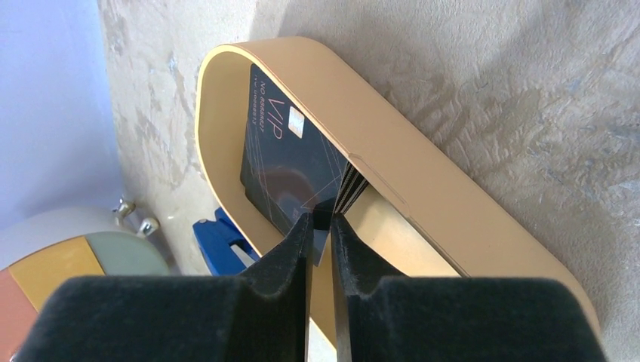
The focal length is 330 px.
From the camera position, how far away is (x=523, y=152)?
4.17 inches

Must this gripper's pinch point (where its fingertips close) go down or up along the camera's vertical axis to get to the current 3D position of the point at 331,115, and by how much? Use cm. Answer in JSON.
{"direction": "up", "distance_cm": 3.8}

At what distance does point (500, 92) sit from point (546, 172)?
0.029 metres

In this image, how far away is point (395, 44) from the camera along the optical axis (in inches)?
4.78

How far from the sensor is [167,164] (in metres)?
0.368

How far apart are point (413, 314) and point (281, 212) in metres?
0.143

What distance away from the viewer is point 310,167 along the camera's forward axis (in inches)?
5.51

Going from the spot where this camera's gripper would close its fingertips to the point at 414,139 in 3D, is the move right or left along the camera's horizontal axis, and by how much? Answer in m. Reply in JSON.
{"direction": "right", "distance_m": 0.033}

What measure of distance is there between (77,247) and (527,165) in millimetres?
517

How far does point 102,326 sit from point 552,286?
4.6cm

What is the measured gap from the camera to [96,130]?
1.670 feet

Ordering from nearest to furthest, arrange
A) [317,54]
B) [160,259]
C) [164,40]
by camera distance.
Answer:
[317,54], [164,40], [160,259]

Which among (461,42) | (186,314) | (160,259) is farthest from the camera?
(160,259)

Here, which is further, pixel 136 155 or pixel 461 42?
pixel 136 155

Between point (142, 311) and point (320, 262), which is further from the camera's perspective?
point (320, 262)

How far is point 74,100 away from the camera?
44.1cm

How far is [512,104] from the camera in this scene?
0.102 meters

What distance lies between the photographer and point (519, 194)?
0.368ft

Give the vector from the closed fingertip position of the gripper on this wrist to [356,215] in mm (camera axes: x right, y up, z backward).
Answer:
(17, 0, -22)

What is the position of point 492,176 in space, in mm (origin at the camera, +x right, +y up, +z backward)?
(59, 4, -116)

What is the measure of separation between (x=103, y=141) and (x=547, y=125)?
0.620 metres

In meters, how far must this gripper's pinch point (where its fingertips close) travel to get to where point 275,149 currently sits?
0.039

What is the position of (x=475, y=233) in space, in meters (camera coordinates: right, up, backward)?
(0.045, -0.014, -0.100)

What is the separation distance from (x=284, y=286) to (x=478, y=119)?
8.7cm

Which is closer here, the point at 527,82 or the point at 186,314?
the point at 186,314

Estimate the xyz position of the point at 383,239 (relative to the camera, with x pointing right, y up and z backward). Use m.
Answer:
(0.029, -0.027, -0.166)

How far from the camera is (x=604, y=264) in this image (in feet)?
0.336
